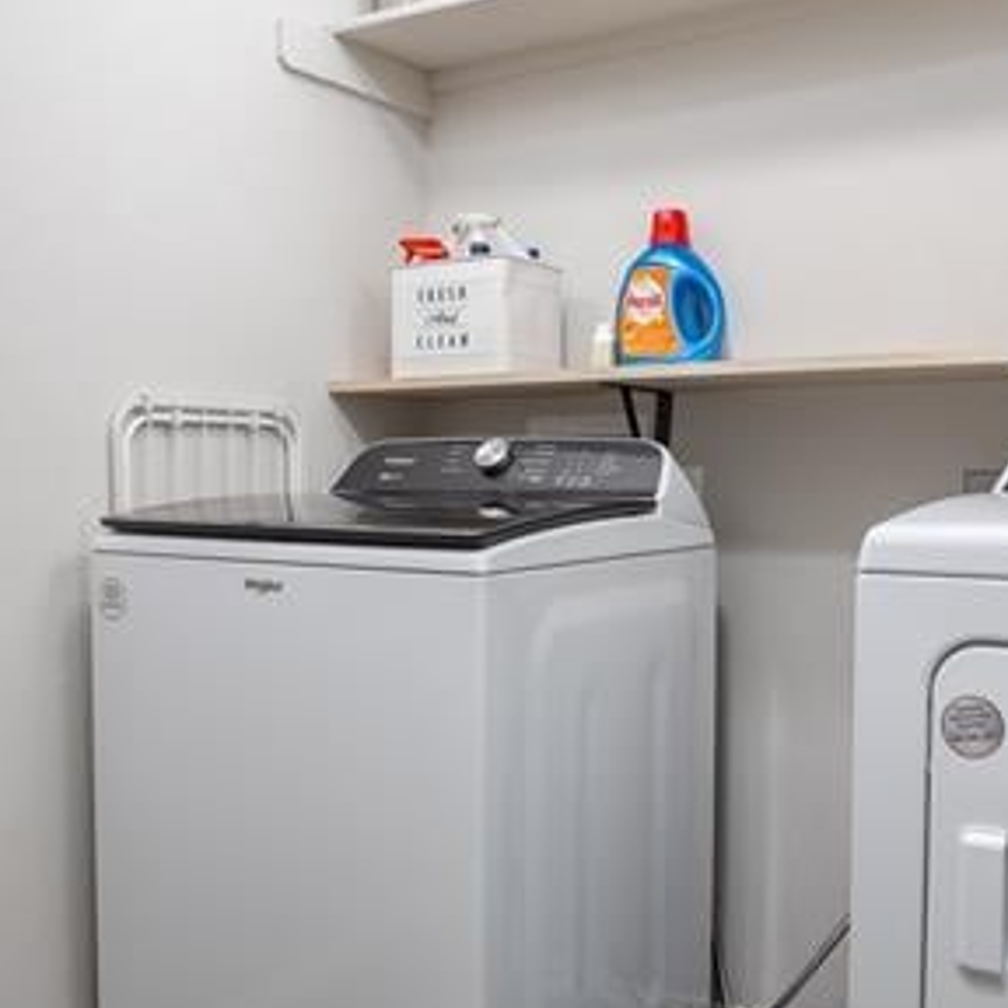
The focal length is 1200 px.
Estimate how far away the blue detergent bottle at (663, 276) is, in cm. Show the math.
Endpoints: (669, 205), (669, 366)
True span ~ 27.2 cm
Span in pixels = 366 - 205 = 161 px
Distance from the camera = focal length * true span / span in pixels = 1200 * 27.2 / 161 = 202.7 cm
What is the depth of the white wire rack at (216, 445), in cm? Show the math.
Endpoints: (107, 453), (301, 453)
True span ~ 32.7 cm
Span in pixels = 301 - 107 = 194 px
Distance from the camera = focal length * true span / span in pixels = 1200 * 32.7 / 194 = 202.3 cm
